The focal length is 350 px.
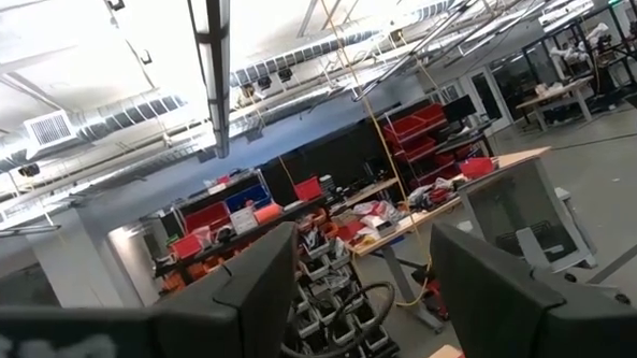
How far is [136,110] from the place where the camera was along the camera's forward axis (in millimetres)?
3728

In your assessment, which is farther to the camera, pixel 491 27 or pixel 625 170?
pixel 491 27

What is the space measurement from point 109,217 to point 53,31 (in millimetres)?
2992

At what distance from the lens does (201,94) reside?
389.5cm

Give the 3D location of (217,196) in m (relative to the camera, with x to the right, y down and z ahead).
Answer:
(-1.283, 0.218, 4.474)

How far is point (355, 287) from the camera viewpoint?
231.4cm

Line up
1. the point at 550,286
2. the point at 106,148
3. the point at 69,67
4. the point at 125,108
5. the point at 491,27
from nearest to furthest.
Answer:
the point at 550,286 → the point at 69,67 → the point at 125,108 → the point at 106,148 → the point at 491,27

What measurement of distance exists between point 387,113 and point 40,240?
5119mm

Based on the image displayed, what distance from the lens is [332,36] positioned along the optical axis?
4268 millimetres

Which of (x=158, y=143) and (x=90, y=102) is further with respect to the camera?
(x=158, y=143)

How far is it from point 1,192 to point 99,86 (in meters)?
1.956

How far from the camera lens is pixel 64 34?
269.1cm

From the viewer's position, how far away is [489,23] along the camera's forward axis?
17.767 feet

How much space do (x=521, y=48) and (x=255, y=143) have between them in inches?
179.73

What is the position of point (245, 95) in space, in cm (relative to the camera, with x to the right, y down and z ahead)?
(-102.3, -118.0, 491.1)

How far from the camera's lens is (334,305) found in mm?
2266

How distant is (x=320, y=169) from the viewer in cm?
502.1

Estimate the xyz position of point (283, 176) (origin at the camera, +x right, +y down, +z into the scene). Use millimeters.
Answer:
(-495, -31, 4936)

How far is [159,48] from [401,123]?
324.6 cm

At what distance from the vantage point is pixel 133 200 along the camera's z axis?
5005 millimetres

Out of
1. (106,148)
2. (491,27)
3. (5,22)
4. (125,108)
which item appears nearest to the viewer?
(5,22)

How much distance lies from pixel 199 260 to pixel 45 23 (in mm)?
2028

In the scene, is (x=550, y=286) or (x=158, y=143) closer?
(x=550, y=286)
